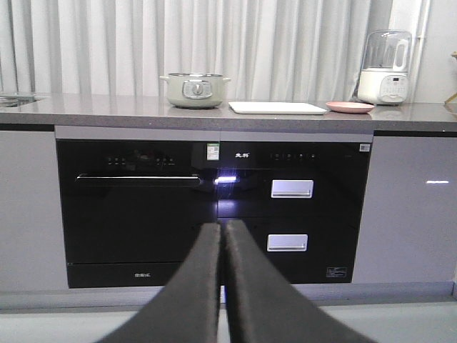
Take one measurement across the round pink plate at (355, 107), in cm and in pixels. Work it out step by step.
Actual span: about 18.4 cm
Endpoints: (327, 107), (373, 107)
Apparent span = 373 - 327 = 46 px
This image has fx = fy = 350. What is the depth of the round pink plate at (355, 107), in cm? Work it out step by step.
Depth = focal length * actual span / apparent span = 350 * 18.4 / 46 = 140.0 cm
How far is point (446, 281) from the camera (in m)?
1.563
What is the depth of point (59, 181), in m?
1.286
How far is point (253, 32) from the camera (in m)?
1.803
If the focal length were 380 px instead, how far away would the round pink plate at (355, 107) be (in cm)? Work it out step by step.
Depth = focal length * actual span / apparent span = 380 * 18.4 / 46 = 152.0 cm
